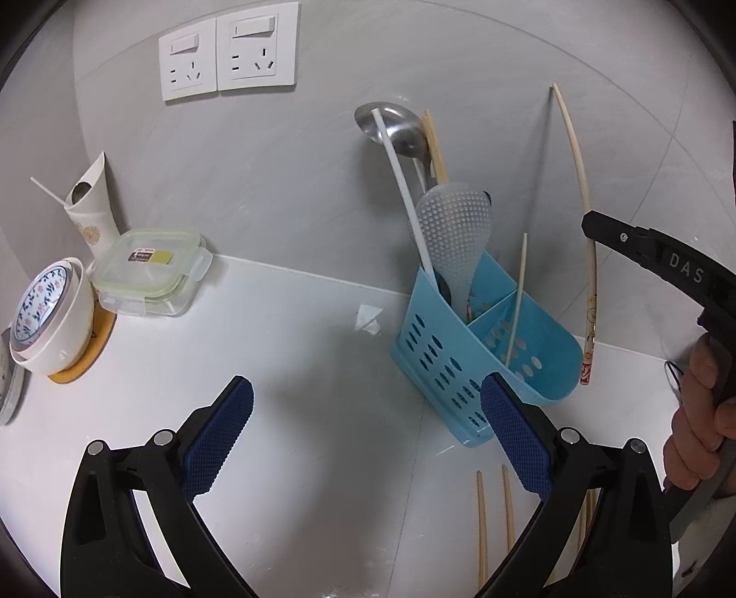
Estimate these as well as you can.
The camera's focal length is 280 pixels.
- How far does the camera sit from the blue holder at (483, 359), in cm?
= 18.9
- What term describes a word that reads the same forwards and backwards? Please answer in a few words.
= A palindrome
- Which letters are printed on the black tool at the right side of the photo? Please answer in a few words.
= The letters "DAS"
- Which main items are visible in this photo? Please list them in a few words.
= Blue basket, ladle, chopsticks, stacked bowls, lidded container, wall sockets
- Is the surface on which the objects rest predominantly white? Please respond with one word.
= Yes
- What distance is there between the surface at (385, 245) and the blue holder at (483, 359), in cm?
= 18.5
